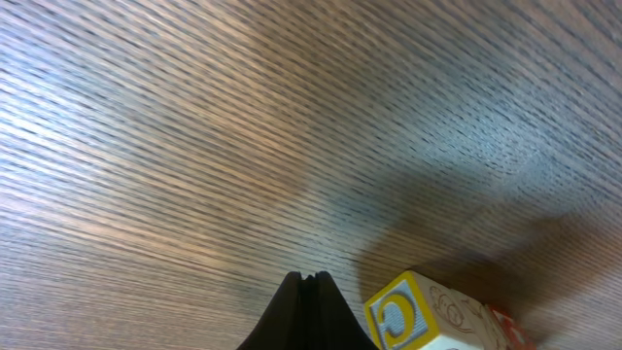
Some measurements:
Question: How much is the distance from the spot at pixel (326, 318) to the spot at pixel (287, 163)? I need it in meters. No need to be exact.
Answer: The distance is about 0.05 meters.

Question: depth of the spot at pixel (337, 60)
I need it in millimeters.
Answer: The spot at pixel (337, 60) sits about 83 millimeters away.

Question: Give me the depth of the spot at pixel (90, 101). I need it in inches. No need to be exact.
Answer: The spot at pixel (90, 101) sits about 3 inches away.

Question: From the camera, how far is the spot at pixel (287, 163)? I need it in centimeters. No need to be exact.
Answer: Depth: 10 centimeters.

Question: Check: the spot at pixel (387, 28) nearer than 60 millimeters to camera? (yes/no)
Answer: no

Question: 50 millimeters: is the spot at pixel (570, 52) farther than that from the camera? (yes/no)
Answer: yes

